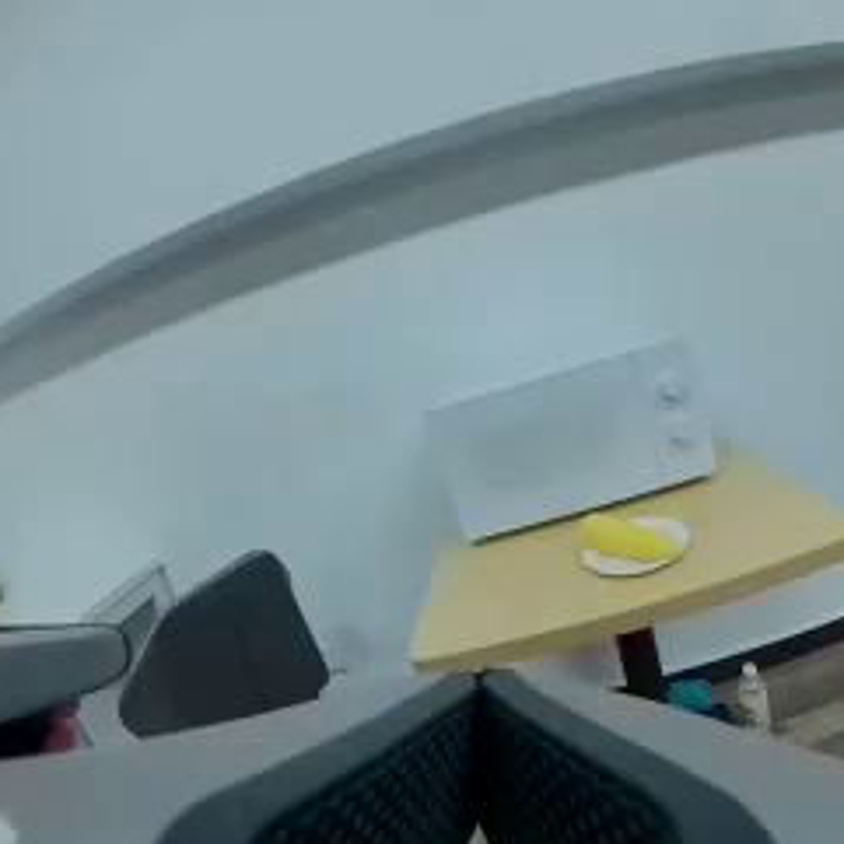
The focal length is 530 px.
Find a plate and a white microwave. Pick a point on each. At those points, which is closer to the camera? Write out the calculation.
Plate: pixel (600, 565), depth ~ 71.9 cm
White microwave: pixel (551, 446), depth ~ 87.4 cm
Compare the depths: 71.9 < 87.4
Closer to the camera: plate
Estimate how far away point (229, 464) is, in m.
1.281
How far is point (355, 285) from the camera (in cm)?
117.5
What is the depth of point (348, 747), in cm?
7.5
